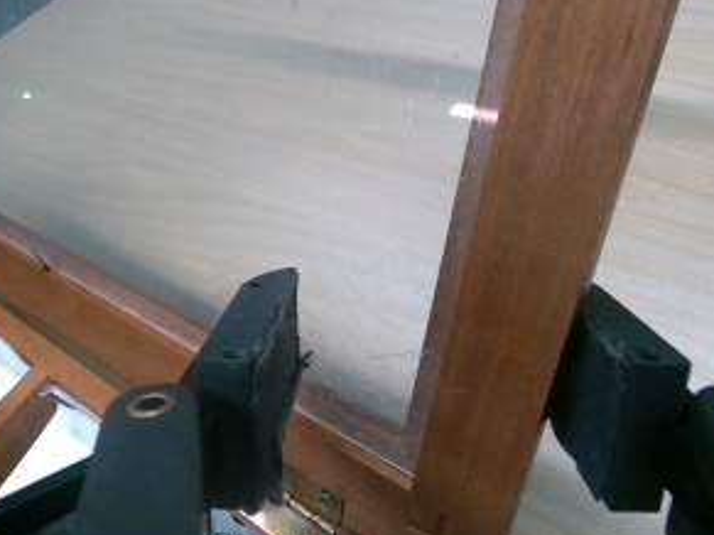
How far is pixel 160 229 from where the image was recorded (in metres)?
0.26

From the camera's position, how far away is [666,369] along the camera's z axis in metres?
0.07

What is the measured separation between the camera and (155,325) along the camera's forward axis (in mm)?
139

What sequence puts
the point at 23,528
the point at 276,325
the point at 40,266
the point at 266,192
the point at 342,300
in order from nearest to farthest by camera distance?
the point at 23,528, the point at 276,325, the point at 40,266, the point at 342,300, the point at 266,192

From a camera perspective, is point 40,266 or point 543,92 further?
point 40,266

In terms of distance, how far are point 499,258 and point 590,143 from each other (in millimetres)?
19

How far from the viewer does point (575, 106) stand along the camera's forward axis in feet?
0.22

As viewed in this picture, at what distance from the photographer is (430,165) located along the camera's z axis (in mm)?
236

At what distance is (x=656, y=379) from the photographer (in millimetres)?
65

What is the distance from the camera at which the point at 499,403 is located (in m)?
0.08

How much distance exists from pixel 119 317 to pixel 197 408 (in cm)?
9.5

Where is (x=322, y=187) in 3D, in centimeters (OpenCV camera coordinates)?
(-1.5, -3.6, 24.5)

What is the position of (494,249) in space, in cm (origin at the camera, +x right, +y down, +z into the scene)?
(1.9, -0.3, 7.5)

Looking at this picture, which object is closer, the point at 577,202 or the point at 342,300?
the point at 577,202

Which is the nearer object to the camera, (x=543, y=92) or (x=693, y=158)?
(x=543, y=92)

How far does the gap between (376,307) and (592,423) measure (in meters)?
0.13

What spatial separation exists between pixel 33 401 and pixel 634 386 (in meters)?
0.15

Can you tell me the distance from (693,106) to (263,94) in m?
0.21

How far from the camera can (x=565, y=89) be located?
67mm

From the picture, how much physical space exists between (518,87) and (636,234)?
0.474 ft

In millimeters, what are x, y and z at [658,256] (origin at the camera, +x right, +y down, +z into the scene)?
(105, -4, 182)

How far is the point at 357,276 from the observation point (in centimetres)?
20.9

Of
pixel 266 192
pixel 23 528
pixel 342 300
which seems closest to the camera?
pixel 23 528
